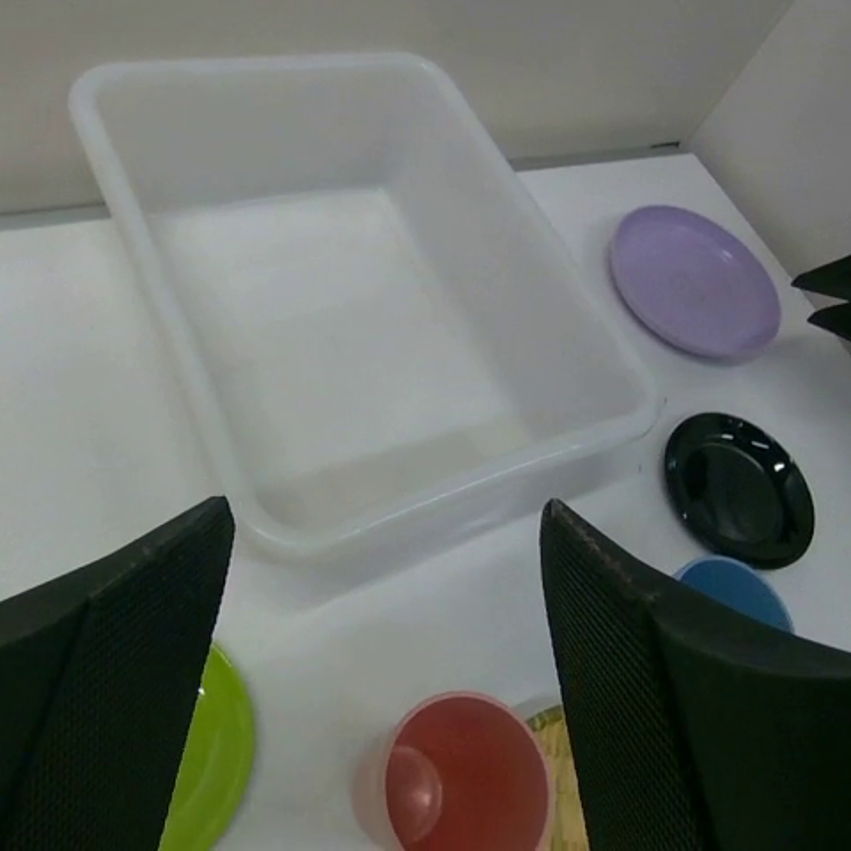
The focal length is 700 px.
[request] Give the along-axis distance from the fingertip plane to the blue cup. Give it in meters. Leave out the unit.
[reply] 0.128
[request] Do we move right or left to line up with the blue cup?
[reply] right
